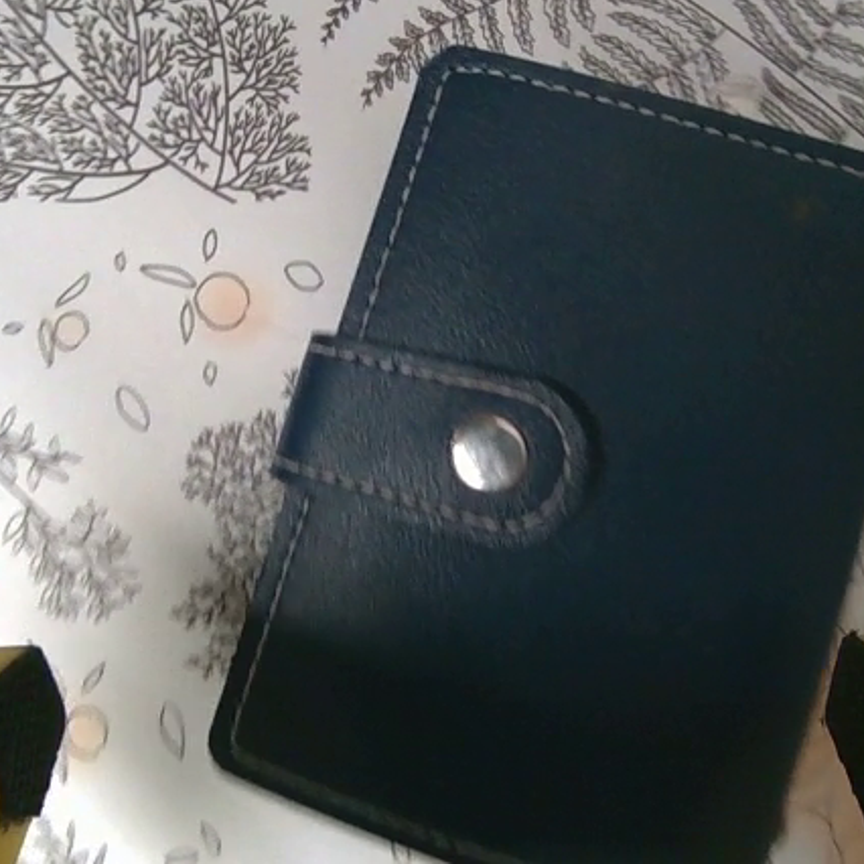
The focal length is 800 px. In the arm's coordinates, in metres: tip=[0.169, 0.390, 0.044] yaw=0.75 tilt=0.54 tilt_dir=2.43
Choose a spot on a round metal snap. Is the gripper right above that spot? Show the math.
Round metal snap: pixel (487, 449)
Where the gripper would land: (451, 657)
Offset right in the image ≈ 0.005 m
Offset up in the image ≈ 0.026 m
Image right, in the arm's axes = (cos(yaw), sin(yaw)) = (cos(0.75), sin(0.75)) = (0.732, 0.682)
Image up, in the arm's axes = (-sin(yaw), cos(yaw)) = (-0.682, 0.732)
Move = offset right × image right + offset up × image up = 0.005 × (0.732, 0.682) + 0.026 × (-0.682, 0.732) = (-0.014, 0.022) m
New position = tip + move = (0.169, 0.390) + (-0.014, 0.022) = (0.155, 0.412) m
Distance to move = √((-0.014)² + 0.022²) = 0.026 m
Lined up (within 0.02 m)? 0.026 ≥ 0.02, so no
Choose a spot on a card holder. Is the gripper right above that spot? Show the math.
Card holder: pixel (591, 412)
Where the gripper would land: (451, 657)
Offset right in the image ≈ 0.019 m
Offset up in the image ≈ 0.031 m
Image right, in the arm's axes = (cos(yaw), sin(yaw)) = (cos(0.75), sin(0.75)) = (0.732, 0.682)
Image up, in the arm's axes = (-sin(yaw), cos(yaw)) = (-0.682, 0.732)
Move = offset right × image right + offset up × image up = 0.019 × (0.732, 0.682) + 0.031 × (-0.682, 0.732) = (-0.007, 0.036) m
New position = tip + move = (0.169, 0.390) + (-0.007, 0.036) = (0.162, 0.426) m
Distance to move = √((-0.007)² + 0.036²) = 0.037 m
Lined up (within 0.02 m)? 0.037 ≥ 0.02, so no
